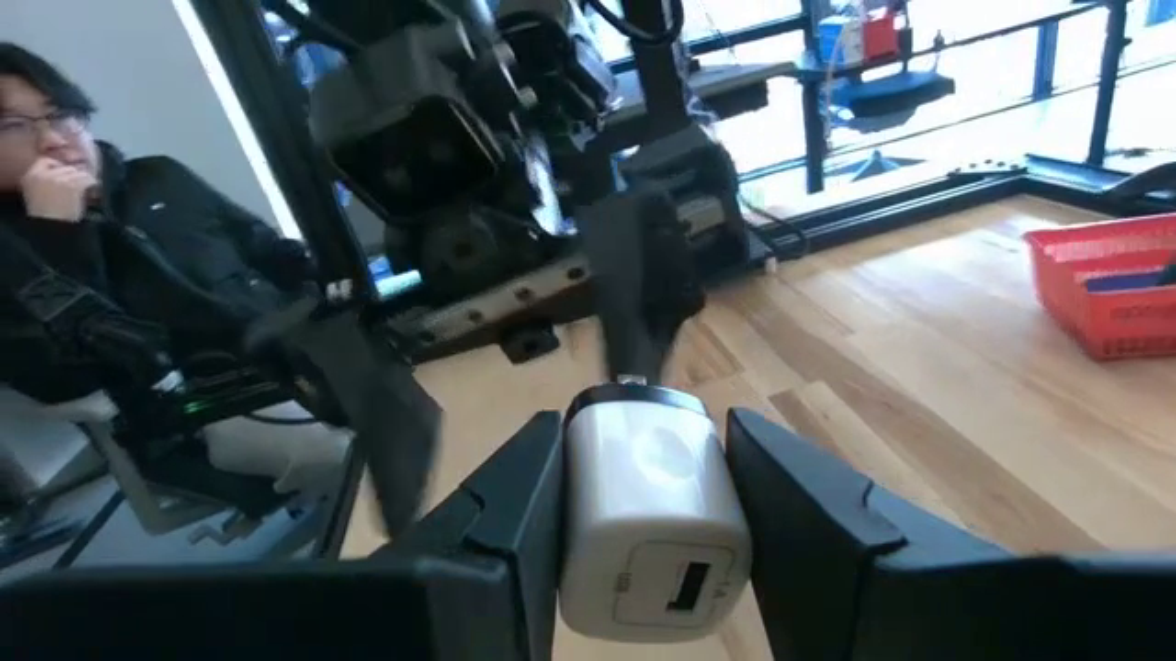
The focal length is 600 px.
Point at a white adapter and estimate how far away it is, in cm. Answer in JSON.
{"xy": [655, 535], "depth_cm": 8.4}
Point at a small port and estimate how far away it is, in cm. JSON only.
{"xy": [684, 603], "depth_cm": 9.1}
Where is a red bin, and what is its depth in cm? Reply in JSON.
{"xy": [1121, 322], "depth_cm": 37.5}
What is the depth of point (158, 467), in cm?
119.2
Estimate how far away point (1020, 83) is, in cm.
335.0
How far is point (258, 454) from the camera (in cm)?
112.2
